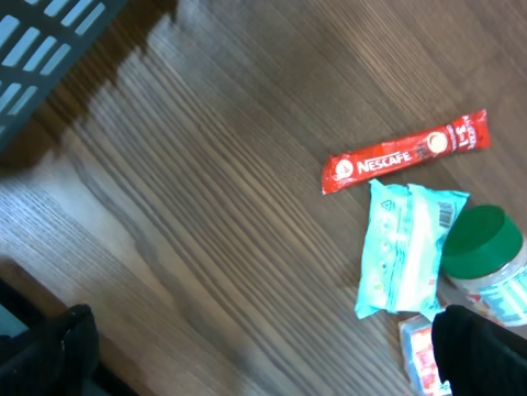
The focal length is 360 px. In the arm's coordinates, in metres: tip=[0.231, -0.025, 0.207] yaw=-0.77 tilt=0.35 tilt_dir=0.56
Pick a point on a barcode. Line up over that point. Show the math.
Barcode: pixel (446, 207)
Going straight down, the gripper lands at: (246, 207)
Gap right in the picture ≈ 0.164 m
Gap up in the picture ≈ 0.005 m
Picture right, in the arm's axes = (cos(yaw), sin(yaw)) = (cos(-0.77), sin(-0.77)) = (0.718, -0.696)
Picture up, in the arm's axes = (-sin(yaw), cos(yaw)) = (0.696, 0.718)
Move = gap right * picture right + gap up * picture up = 0.164 * (0.718, -0.696) + 0.005 * (0.696, 0.718) = (0.121, -0.111) m
Target = tip + move = (0.231, -0.025) + (0.121, -0.111) = (0.352, -0.136) m
Distance to move = sqrt(0.121^2 + (-0.111)^2) = 0.164 m
Lined up already (within 0.02 m)? 0.164 >= 0.02, so no
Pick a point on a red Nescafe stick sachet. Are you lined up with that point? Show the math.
Red Nescafe stick sachet: pixel (368, 163)
Going straight down, the gripper lands at: (246, 207)
Gap right in the picture ≈ 0.105 m
Gap up in the picture ≈ 0.040 m
Picture right, in the arm's axes = (cos(yaw), sin(yaw)) = (cos(-0.77), sin(-0.77)) = (0.718, -0.696)
Picture up, in the arm's axes = (-sin(yaw), cos(yaw)) = (0.696, 0.718)
Move = gap right * picture right + gap up * picture up = 0.105 * (0.718, -0.696) + 0.040 * (0.696, 0.718) = (0.103, -0.044) m
Target = tip + move = (0.231, -0.025) + (0.103, -0.044) = (0.334, -0.069) m
Distance to move = sqrt(0.103^2 + (-0.044)^2) = 0.112 m
Lined up (within 0.02 m)? 0.112 >= 0.02, so no
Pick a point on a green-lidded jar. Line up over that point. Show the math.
Green-lidded jar: pixel (494, 267)
Going straight down, the gripper lands at: (246, 207)
Gap right in the picture ≈ 0.187 m
Gap up in the picture ≈ -0.038 m
Picture right, in the arm's axes = (cos(yaw), sin(yaw)) = (cos(-0.77), sin(-0.77)) = (0.718, -0.696)
Picture up, in the arm's axes = (-sin(yaw), cos(yaw)) = (0.696, 0.718)
Move = gap right * picture right + gap up * picture up = 0.187 * (0.718, -0.696) + (-0.038) * (0.696, 0.718) = (0.108, -0.157) m
Target = tip + move = (0.231, -0.025) + (0.108, -0.157) = (0.339, -0.182) m
Distance to move = sqrt(0.108^2 + (-0.157)^2) = 0.191 m
Lined up already (within 0.02 m)? 0.191 >= 0.02, so no
